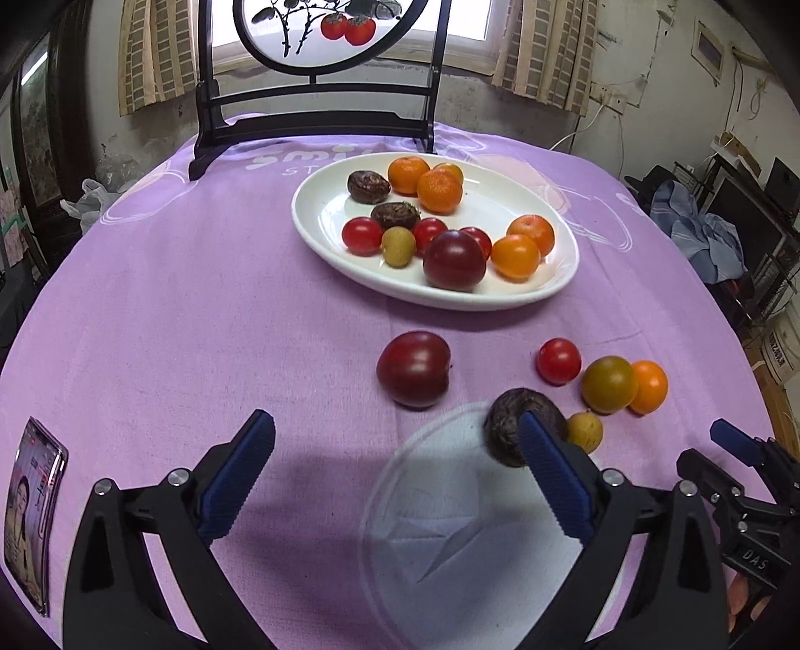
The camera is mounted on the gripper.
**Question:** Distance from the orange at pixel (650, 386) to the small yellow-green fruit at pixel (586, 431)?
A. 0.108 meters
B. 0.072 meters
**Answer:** B

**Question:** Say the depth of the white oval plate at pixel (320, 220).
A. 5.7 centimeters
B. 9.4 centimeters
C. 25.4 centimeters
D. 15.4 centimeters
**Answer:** C

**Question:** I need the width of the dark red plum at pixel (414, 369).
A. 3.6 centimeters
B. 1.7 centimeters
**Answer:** A

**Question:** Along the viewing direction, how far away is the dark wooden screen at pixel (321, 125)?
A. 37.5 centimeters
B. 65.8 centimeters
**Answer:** A

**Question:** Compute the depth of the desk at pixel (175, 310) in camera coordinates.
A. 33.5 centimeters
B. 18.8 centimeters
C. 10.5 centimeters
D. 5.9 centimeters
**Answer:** B

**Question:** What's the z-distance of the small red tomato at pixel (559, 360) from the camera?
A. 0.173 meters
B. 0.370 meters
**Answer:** A

